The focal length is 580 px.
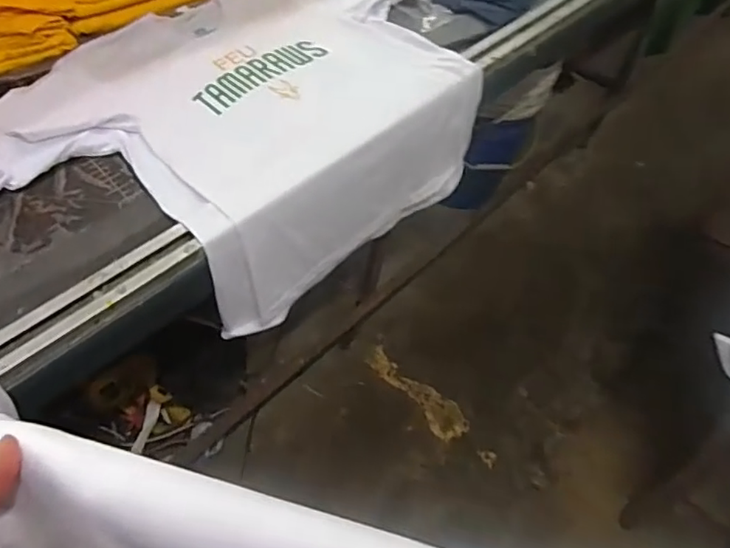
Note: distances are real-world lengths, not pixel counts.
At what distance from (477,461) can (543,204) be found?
3.120 feet

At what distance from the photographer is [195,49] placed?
0.971 metres

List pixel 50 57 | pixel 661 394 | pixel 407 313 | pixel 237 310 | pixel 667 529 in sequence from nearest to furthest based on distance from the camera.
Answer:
pixel 237 310 → pixel 50 57 → pixel 667 529 → pixel 407 313 → pixel 661 394

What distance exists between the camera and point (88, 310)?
64.8cm

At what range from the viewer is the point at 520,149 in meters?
1.753

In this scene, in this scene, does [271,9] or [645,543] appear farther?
[645,543]

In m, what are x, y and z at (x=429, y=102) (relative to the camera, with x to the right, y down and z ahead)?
(0.102, -0.281, 0.942)

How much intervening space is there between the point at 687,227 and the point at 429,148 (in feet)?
4.290

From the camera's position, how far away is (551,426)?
1.581 metres

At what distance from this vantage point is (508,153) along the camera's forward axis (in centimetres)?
173.9

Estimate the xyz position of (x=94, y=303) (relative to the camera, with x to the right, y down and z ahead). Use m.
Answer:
(-0.318, 0.036, 0.653)

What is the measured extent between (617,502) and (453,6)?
3.872 ft

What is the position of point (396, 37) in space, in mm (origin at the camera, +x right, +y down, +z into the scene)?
(58, -442, 1056)

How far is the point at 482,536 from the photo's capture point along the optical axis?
1.366 metres

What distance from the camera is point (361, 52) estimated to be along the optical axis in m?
1.018

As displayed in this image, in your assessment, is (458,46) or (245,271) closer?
(245,271)

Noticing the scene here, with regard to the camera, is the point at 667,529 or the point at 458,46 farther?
the point at 667,529

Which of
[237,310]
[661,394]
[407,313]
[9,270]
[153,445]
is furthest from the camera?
[661,394]

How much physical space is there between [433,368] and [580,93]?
123.3 centimetres

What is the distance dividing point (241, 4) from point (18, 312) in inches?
28.12

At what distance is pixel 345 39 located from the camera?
1.037 meters

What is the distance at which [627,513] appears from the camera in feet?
4.863

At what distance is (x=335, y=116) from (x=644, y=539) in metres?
1.166
